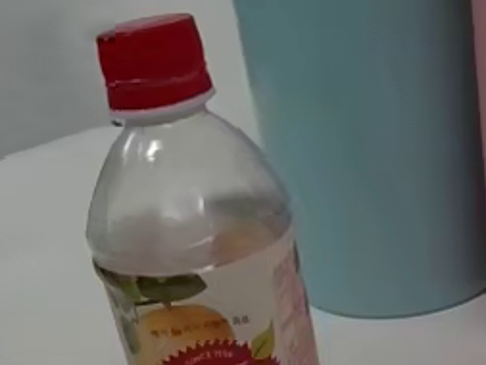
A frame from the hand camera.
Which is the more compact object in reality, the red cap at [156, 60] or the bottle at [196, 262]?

The red cap

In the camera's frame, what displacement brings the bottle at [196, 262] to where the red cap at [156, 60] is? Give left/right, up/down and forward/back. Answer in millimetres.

Left 10 millimetres, up 57 millimetres and back 11 millimetres

